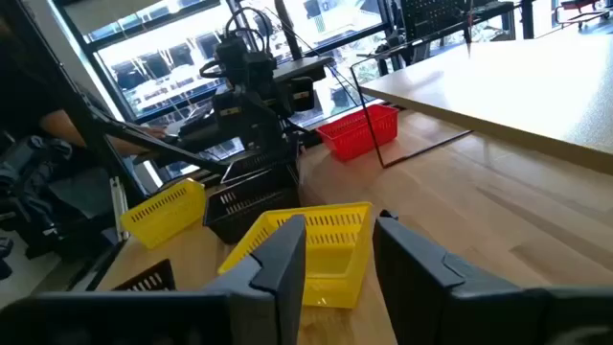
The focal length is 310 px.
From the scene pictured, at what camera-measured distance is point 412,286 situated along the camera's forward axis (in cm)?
7.4

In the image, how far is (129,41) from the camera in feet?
7.946

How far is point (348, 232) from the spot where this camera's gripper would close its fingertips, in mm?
274

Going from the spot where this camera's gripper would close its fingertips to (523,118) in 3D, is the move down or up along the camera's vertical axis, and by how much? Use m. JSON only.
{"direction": "up", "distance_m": 0.057}

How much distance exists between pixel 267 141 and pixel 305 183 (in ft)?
0.557

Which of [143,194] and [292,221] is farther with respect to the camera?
[143,194]

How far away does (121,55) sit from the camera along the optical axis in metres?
2.438

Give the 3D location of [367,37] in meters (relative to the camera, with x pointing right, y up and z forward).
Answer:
(0.529, 1.288, 2.928)

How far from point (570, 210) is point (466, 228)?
102 mm

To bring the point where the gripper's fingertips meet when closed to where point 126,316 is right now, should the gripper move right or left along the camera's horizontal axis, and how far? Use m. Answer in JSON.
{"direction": "left", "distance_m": 0.031}

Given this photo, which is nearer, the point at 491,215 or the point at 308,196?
the point at 491,215

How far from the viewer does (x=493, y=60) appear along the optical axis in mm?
373

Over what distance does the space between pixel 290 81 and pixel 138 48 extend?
2.435 metres

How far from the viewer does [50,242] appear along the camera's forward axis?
74.2cm

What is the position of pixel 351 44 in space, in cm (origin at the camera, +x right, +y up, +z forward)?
(37.2, 121.5, 291.0)

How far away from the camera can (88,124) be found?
0.637 meters

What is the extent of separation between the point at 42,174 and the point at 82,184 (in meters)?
0.087

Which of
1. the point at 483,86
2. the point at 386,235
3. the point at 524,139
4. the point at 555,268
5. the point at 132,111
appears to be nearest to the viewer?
the point at 386,235

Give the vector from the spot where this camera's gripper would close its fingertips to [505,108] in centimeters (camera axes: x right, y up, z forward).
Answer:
(14.0, 6.9, 13.0)

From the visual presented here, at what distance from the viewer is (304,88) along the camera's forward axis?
0.604m

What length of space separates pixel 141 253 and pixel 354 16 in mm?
2864

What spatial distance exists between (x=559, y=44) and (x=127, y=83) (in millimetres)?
2859

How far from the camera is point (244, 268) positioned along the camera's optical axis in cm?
6.6

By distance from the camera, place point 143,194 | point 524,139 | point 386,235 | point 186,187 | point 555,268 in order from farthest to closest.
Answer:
point 143,194 > point 186,187 > point 555,268 > point 524,139 > point 386,235

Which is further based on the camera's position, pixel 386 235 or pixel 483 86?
pixel 483 86

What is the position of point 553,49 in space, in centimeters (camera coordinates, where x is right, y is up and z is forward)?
(26.6, 13.7, 33.8)

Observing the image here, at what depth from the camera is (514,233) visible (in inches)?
12.58
